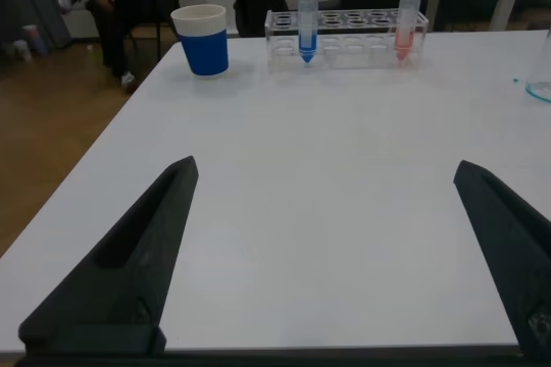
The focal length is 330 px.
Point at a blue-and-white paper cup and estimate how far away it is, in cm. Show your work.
Pixel: (199, 19)
Edges: (181, 42), (225, 38)
Size in the image = √((225 - 181)² + (42 - 38)²) = 44 px
Physical size ≈ 6.2 cm
Depth = focal length × physical size / size in the image = 330 × 6.2 / 44 = 46.5 cm
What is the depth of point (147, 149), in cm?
37.7
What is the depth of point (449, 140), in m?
0.375
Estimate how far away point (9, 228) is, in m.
1.243
